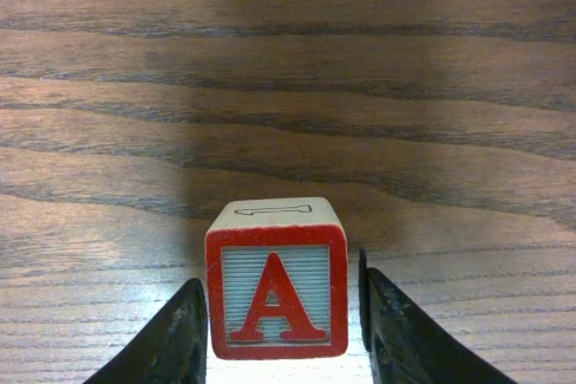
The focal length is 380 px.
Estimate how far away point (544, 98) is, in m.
0.104
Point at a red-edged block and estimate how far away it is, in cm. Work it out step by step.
Location: (275, 238)
Edges: (208, 281), (346, 276)
Apparent size = sqrt((346 - 208)**2 + (281 - 276)**2) = 138 px
Physical size ~ 2.9 cm
Depth = focal length * physical size / apparent size = 380 * 2.9 / 138 = 8.0 cm
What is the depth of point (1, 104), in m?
0.109
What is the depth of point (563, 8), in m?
0.102
